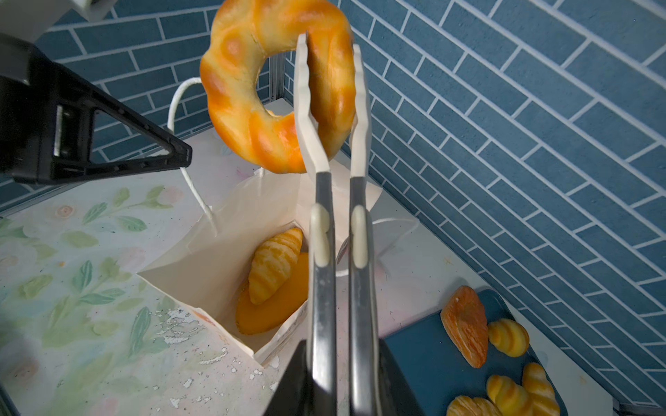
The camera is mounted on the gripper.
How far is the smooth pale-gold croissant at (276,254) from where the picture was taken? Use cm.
That's 37.3 cm.
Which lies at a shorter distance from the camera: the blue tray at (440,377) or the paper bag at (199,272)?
The paper bag sits closer.
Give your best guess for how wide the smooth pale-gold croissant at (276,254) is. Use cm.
It measures about 6.5 cm.
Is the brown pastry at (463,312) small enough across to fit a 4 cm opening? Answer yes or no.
No
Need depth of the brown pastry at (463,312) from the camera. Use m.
Somewhere near 0.494 m.
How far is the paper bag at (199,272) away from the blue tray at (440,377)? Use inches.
It's about 18.4 in.
